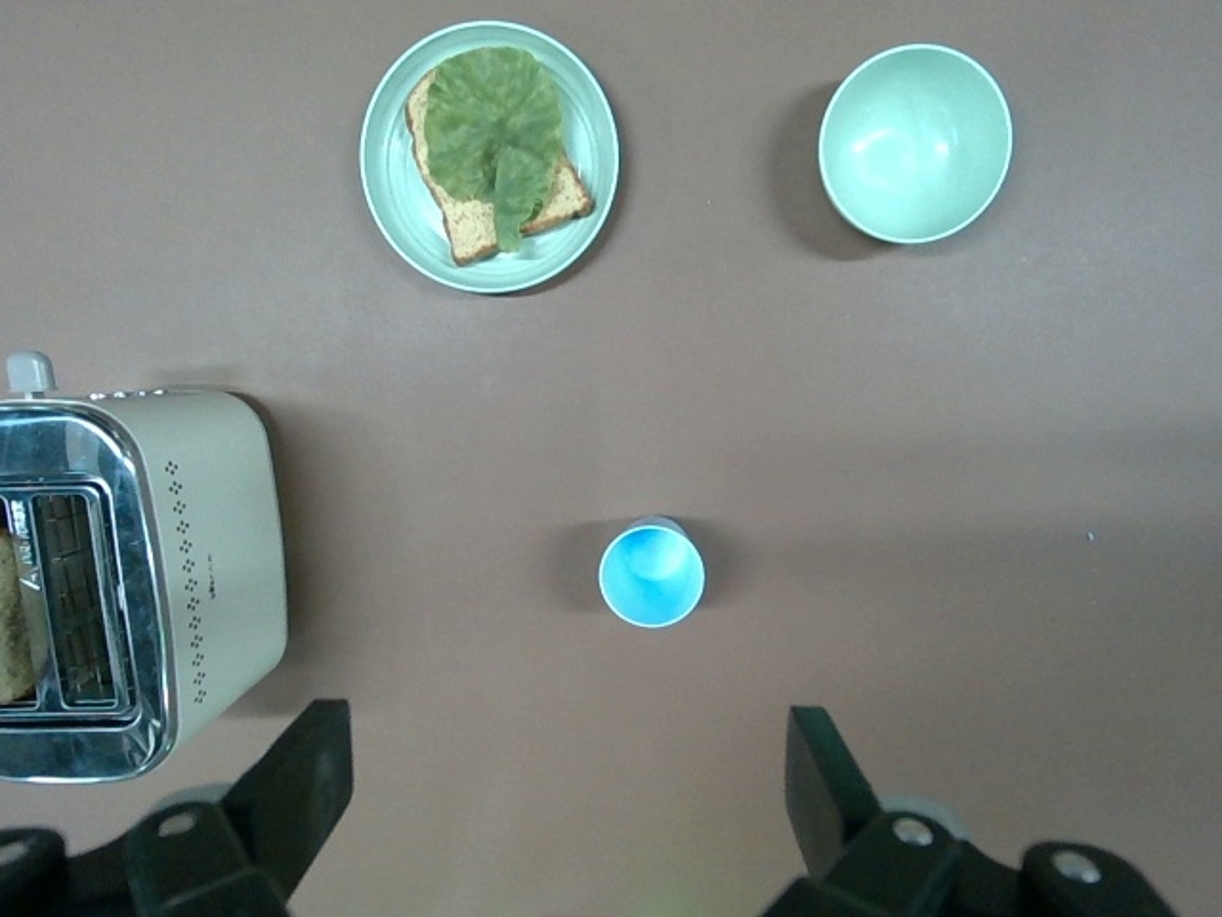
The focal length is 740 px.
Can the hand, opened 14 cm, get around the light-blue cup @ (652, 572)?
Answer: Yes.
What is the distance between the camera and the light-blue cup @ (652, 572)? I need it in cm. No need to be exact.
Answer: 61
